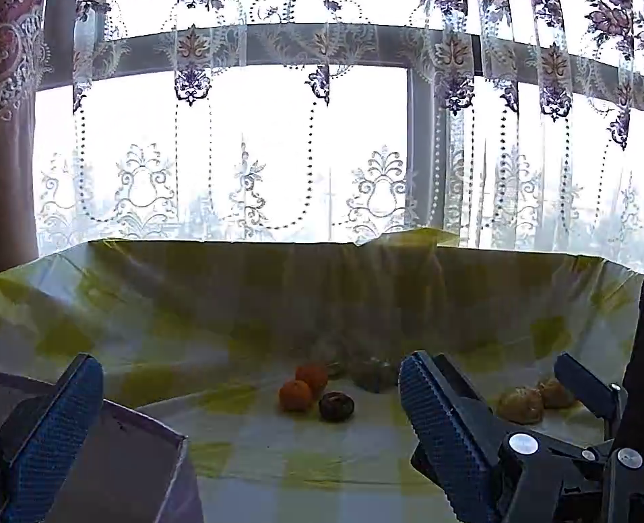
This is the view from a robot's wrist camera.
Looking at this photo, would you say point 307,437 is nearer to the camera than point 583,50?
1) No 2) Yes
2
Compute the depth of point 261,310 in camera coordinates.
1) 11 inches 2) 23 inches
2
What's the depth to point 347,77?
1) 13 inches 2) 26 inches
2
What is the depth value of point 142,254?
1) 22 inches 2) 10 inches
1
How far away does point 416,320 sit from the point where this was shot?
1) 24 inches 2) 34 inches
1
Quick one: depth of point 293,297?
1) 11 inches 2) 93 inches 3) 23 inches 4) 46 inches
3
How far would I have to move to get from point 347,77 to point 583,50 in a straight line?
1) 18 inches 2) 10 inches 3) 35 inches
1
